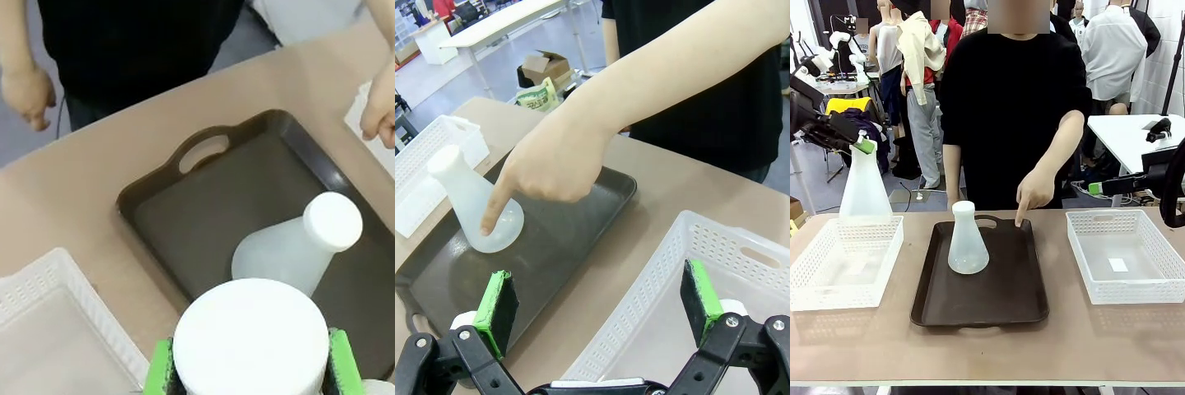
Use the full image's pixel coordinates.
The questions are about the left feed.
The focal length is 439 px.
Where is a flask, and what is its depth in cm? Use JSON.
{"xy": [298, 249], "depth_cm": 40.0}
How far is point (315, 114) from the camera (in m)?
0.652
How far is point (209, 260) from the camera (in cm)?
51.4
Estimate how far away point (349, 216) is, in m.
0.376
